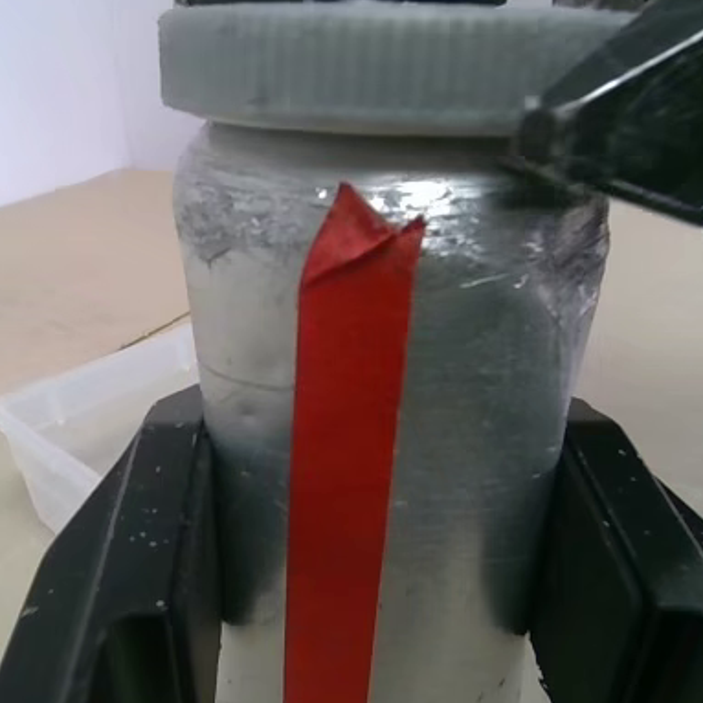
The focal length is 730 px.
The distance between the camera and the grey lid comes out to 2 inches.
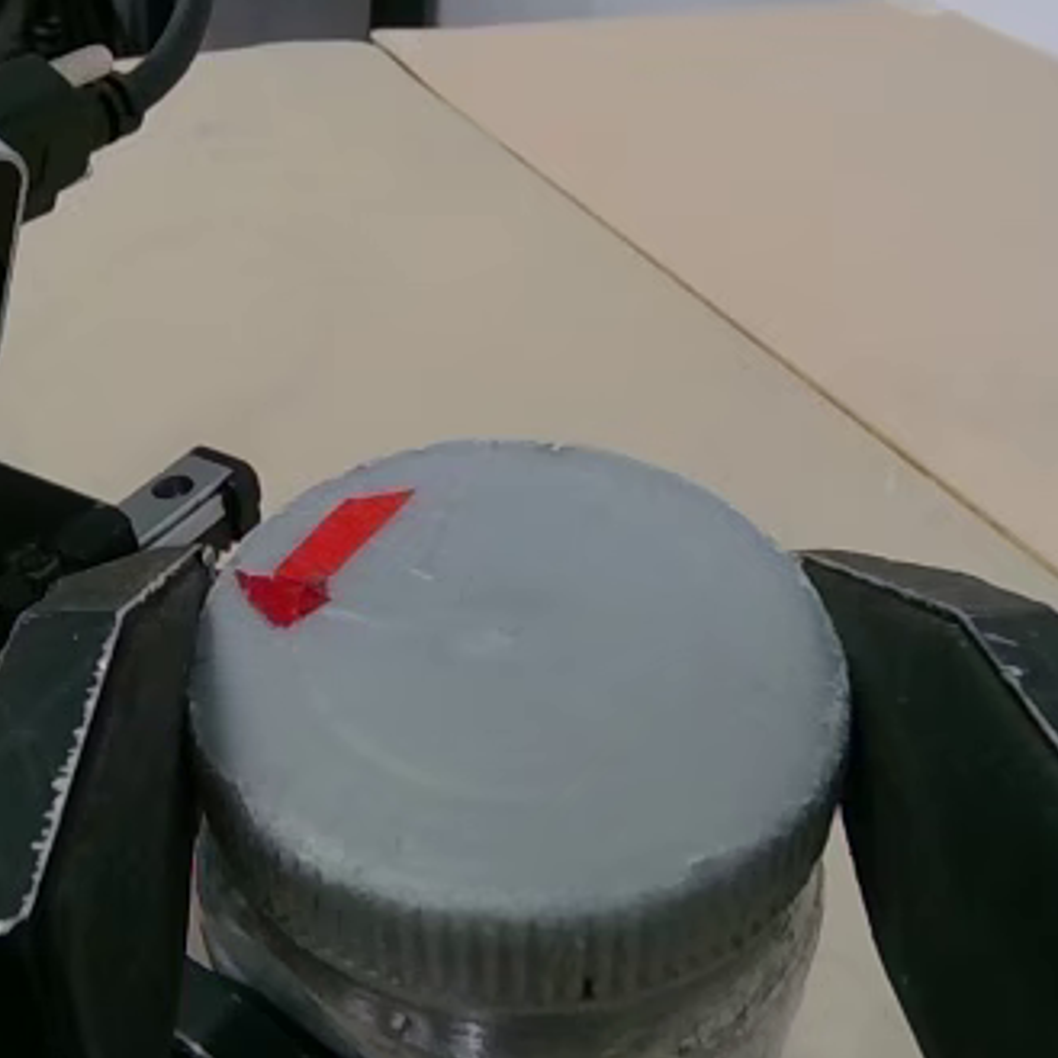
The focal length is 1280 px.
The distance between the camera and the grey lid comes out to 3 inches.
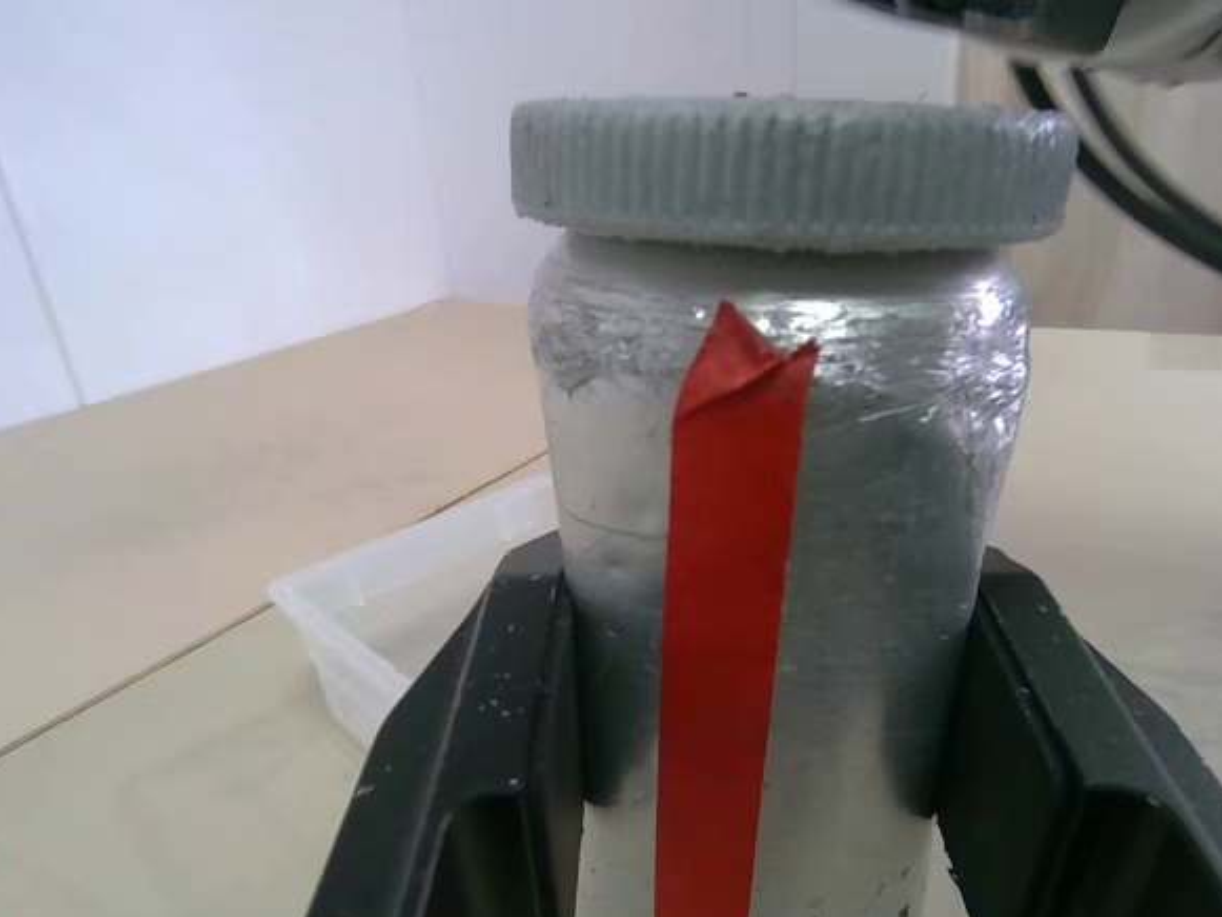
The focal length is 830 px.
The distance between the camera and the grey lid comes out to 2 inches.
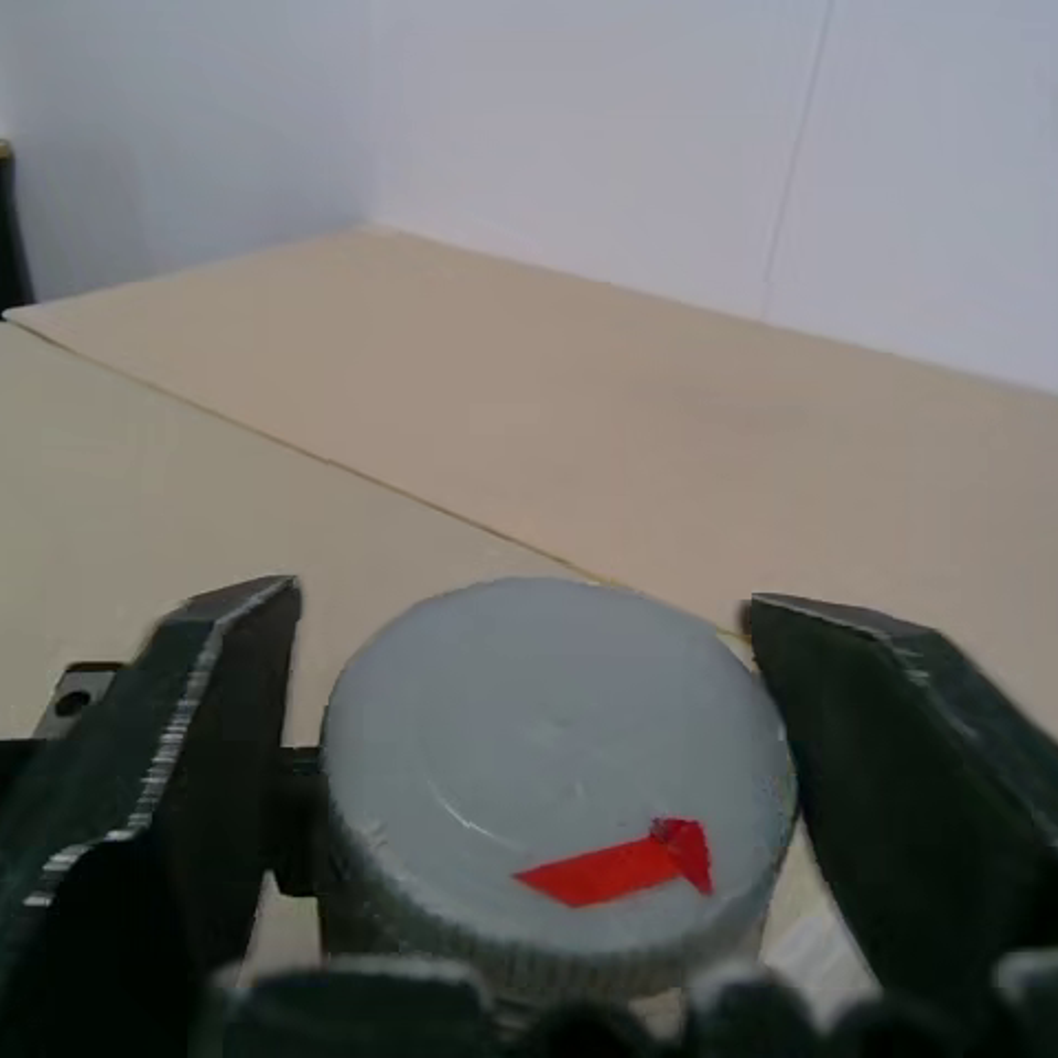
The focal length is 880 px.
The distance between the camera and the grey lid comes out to 3 inches.
